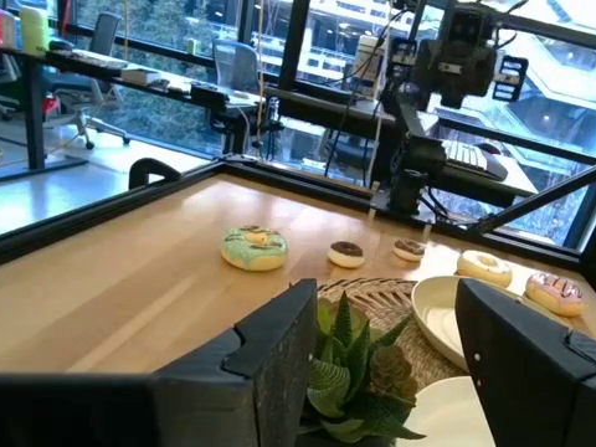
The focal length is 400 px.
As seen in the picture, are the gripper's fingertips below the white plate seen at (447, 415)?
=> No.
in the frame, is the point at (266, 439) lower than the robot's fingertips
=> Yes.
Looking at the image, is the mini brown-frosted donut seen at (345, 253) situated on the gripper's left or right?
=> Left.
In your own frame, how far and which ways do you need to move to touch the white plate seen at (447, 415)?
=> 6.2cm right / 18.8cm down / 14.7cm forward.
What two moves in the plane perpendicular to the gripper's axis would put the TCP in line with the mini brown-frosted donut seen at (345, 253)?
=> 2.3cm left / 16.9cm down.
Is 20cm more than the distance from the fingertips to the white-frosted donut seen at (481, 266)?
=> No.
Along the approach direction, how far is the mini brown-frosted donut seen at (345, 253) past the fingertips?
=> 41.6cm.
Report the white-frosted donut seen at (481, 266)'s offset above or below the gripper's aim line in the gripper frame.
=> 14.4cm down.
